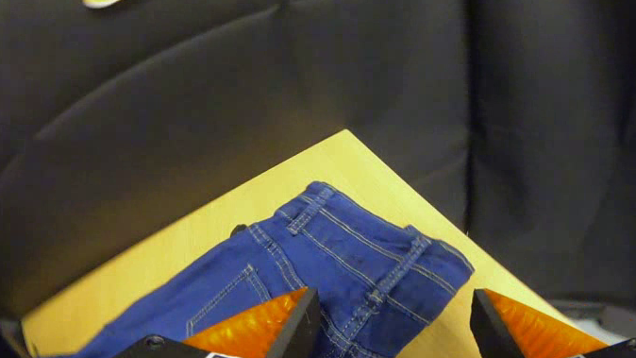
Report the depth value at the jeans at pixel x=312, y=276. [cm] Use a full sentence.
The camera is separated from the jeans at pixel x=312, y=276 by 22.5 cm.

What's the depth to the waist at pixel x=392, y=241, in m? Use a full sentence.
Along the camera's viewing axis, the waist at pixel x=392, y=241 is 0.218 m out.

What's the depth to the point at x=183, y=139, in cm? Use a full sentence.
The z-distance from the camera to the point at x=183, y=139 is 30.3 cm.

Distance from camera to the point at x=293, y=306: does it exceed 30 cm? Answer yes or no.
No.

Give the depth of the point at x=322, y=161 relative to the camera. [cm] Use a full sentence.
Along the camera's viewing axis, the point at x=322, y=161 is 35.4 cm out.

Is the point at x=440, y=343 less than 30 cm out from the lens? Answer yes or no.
Yes.

